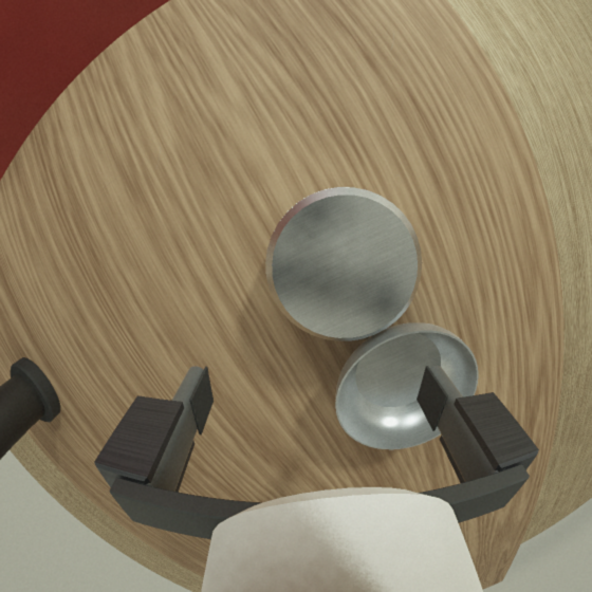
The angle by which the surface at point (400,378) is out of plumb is 90 deg.
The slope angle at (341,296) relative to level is 0 deg.
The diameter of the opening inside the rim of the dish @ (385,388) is 97 mm.
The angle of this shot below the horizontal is 71 deg.
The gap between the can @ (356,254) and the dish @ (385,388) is 4 mm.
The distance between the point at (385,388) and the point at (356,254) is 116 mm.
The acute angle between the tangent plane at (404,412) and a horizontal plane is 44 deg.
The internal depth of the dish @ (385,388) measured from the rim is 32 mm.
